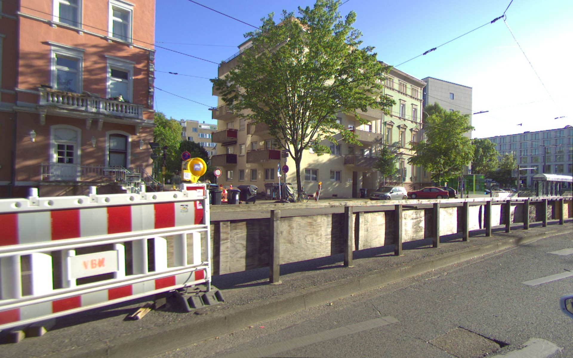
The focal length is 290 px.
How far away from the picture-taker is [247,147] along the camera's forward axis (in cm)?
3190

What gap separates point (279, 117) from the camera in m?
23.0

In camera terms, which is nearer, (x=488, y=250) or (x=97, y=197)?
(x=488, y=250)

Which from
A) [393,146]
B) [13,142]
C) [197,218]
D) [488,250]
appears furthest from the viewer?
[393,146]

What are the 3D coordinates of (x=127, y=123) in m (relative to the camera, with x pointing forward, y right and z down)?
(18.16, -9.95, -3.43)

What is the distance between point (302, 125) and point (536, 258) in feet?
64.0

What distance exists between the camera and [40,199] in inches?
566

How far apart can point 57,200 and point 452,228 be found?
17.4m

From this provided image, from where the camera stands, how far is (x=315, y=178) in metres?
29.8

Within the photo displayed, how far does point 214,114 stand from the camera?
34.8 m

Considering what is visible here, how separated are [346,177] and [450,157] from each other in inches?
675

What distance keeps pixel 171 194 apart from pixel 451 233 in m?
20.2

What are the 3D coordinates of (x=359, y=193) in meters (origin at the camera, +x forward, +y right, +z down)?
(34.41, 8.29, 1.39)

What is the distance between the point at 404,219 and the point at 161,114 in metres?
66.4

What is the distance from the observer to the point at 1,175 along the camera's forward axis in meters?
15.1

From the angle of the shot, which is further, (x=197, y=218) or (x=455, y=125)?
(x=455, y=125)

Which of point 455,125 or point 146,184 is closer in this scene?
point 146,184

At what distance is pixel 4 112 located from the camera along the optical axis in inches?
597

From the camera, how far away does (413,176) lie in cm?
4285

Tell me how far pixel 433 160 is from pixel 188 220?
3997 centimetres

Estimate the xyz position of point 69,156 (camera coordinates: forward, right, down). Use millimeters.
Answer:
(16530, -12323, -1337)

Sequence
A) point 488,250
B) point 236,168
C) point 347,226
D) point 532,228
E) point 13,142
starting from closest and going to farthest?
point 347,226, point 488,250, point 532,228, point 13,142, point 236,168

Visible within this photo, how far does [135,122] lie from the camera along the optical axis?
1800cm
